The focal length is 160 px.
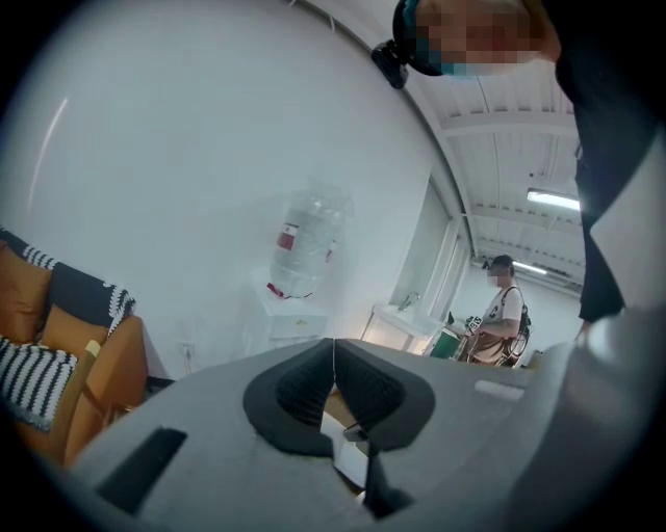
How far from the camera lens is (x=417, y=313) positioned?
1.851m

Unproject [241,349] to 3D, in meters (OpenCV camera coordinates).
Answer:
(-0.493, 0.468, 0.715)

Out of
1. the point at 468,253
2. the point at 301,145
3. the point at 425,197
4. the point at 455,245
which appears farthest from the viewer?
the point at 468,253

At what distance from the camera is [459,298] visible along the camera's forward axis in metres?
4.136

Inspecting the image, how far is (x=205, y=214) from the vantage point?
0.544m

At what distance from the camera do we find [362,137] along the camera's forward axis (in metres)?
0.876

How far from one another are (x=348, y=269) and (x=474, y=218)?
11.348ft

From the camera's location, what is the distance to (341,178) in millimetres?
872

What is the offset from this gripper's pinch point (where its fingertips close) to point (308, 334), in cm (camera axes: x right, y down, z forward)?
(-11.6, 25.4, 53.2)

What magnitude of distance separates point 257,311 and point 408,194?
1490mm

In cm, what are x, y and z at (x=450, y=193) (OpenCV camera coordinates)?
(183.8, -109.9, 202.8)

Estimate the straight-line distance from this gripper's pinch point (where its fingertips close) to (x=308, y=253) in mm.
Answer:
508

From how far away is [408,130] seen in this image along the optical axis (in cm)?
112.7

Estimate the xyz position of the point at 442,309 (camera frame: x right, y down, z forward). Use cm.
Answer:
(273.3, 115.3, 339.1)

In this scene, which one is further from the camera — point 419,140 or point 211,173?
point 419,140

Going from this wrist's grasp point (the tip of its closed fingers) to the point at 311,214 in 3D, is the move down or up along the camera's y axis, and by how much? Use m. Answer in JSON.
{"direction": "up", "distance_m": 0.243}

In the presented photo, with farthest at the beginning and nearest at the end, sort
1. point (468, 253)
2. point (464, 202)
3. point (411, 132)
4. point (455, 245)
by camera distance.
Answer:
point (468, 253), point (455, 245), point (464, 202), point (411, 132)

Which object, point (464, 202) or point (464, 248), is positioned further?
point (464, 248)

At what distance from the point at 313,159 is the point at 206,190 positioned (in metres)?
0.544

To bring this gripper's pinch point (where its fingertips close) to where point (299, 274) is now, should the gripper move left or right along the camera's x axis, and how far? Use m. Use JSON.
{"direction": "left", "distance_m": 0.142}

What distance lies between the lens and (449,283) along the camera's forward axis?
3.279 m

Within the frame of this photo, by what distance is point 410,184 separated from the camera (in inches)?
51.12

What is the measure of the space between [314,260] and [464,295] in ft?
18.223

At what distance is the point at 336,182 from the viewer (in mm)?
861

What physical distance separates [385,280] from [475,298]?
472.6 centimetres

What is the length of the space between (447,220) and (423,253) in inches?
52.04

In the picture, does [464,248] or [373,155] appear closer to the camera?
[373,155]
